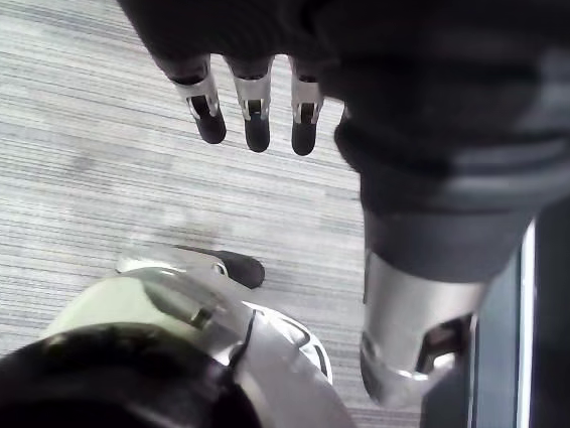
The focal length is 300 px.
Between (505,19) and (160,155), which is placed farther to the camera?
(160,155)

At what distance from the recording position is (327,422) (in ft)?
0.362

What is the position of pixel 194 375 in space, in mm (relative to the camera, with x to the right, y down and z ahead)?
(-30, 55, 103)

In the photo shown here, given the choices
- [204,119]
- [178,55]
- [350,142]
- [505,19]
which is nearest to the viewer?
[505,19]

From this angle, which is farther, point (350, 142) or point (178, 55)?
point (178, 55)

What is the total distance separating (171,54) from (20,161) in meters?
0.628

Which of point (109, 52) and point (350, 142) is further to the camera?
point (109, 52)

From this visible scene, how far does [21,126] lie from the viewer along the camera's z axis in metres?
0.556

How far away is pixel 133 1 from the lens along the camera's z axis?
7.5cm

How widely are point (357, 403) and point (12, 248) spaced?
2.248 ft

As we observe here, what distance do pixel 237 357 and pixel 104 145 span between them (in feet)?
1.925

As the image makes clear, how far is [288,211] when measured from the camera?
2.055 feet

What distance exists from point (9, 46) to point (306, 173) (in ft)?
1.949

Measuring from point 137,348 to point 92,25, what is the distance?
0.711 metres

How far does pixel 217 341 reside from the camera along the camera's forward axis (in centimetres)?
12.4

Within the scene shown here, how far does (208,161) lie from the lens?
0.609m

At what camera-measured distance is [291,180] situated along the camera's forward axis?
0.637m

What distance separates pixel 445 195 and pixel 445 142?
0.010 meters

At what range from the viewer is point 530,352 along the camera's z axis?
1.871 ft

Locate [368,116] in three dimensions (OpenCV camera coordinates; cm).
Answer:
(1.7, -1.9, 6.1)

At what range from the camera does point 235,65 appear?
0.397 ft

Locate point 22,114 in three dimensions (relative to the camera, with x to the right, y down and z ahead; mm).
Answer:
(-469, -178, 559)

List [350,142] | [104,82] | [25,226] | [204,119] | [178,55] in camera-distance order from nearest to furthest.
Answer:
[350,142]
[178,55]
[204,119]
[25,226]
[104,82]
